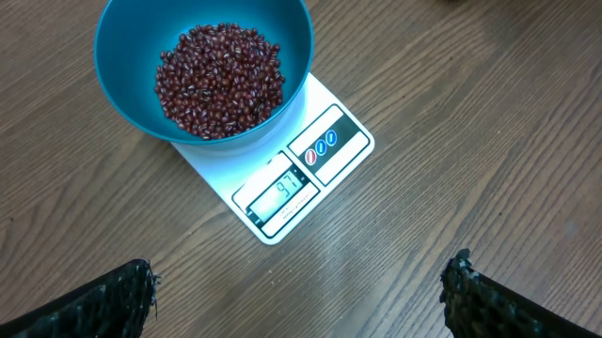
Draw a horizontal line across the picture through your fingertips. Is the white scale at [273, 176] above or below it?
Above

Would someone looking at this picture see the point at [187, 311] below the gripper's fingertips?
Yes

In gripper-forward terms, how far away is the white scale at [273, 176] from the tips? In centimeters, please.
19.3 cm

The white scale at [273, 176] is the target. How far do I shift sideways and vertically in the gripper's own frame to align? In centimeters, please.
Left by 2.7 cm, down by 6.4 cm

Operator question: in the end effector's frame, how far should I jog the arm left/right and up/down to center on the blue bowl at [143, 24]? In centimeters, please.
Left by 14.0 cm, up by 7.0 cm

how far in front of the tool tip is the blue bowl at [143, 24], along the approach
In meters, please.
0.227 m

